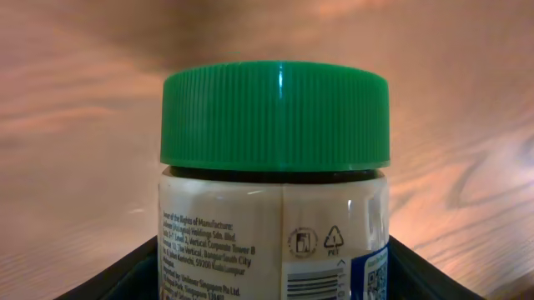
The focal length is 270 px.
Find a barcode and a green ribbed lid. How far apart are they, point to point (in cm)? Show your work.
Barcode: at (312, 286), depth: about 5.9 cm
Green ribbed lid: at (262, 116), depth: about 5.9 cm
Difference in the image plane: about 3.9 cm
Depth difference = 5.9 - 5.9 = 0.0 cm
Straight-line distance = sqrt(difference in the image plane^2 + depth difference^2) = sqrt(3.9^2 + 0.0^2) = 3.9 cm
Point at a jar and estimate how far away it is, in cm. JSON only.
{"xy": [273, 233], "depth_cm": 5.8}
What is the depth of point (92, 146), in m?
0.21
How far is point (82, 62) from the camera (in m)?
0.20
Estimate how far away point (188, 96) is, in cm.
6.6
